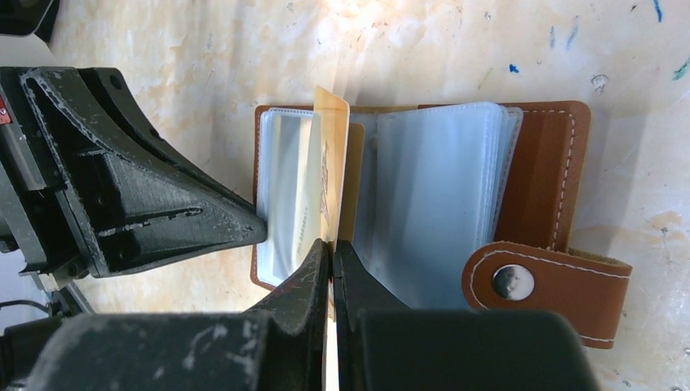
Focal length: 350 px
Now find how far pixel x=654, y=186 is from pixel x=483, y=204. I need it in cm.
4.6
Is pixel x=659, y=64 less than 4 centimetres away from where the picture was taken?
nope
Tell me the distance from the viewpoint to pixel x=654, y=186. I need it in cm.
9.9
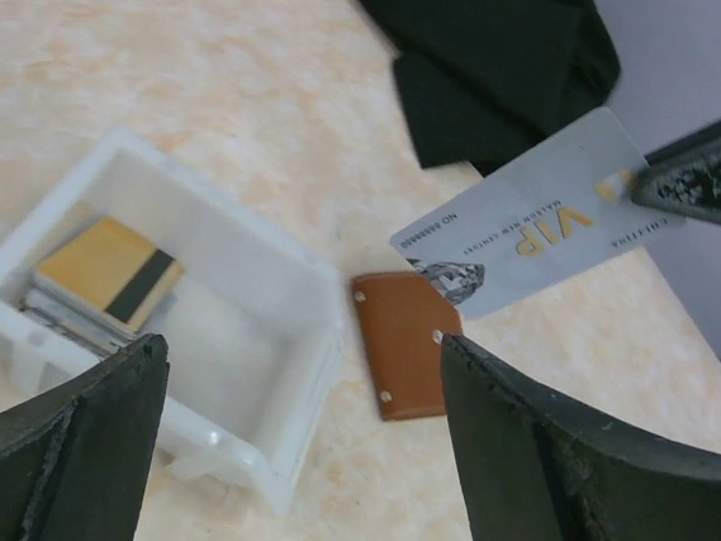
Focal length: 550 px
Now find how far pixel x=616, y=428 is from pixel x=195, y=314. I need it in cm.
28.0
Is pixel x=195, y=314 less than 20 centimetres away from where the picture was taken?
nope
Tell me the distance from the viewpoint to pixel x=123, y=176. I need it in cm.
27.5
